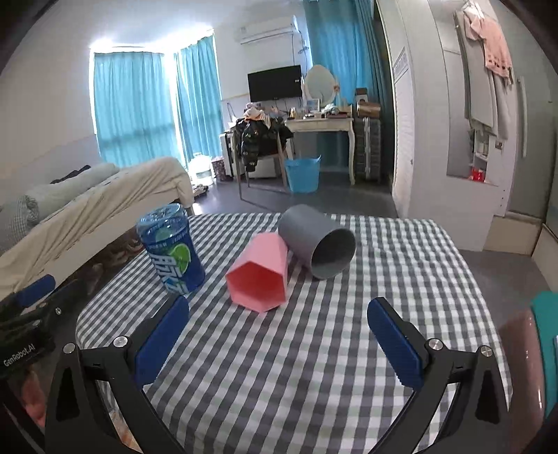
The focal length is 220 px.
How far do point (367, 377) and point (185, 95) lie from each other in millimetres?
4138

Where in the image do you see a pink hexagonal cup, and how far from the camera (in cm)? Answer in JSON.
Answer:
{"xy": [259, 277], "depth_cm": 21.7}

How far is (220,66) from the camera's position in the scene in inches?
95.69

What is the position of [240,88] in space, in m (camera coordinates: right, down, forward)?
(-0.542, -2.073, 2.518)

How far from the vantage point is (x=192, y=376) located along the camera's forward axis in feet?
0.54

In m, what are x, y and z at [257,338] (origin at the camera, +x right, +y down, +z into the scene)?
(-0.021, 0.106, 0.203)

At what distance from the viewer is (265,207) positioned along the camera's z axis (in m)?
1.84

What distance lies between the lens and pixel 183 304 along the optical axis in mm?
97

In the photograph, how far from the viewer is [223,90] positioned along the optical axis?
263.2cm

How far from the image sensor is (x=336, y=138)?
2.32 m

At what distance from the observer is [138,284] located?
0.29 metres

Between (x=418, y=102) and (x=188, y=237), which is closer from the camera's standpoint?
(x=188, y=237)

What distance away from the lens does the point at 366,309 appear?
0.22 meters

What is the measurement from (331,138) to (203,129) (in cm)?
212.0

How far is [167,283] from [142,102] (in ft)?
11.80

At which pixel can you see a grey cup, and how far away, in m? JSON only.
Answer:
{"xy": [315, 241], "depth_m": 0.242}

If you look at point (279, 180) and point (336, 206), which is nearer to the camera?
point (336, 206)

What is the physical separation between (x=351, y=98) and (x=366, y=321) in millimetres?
2600

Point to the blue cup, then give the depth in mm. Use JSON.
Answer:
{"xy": [171, 248], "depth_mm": 236}

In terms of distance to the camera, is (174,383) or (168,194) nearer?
(174,383)
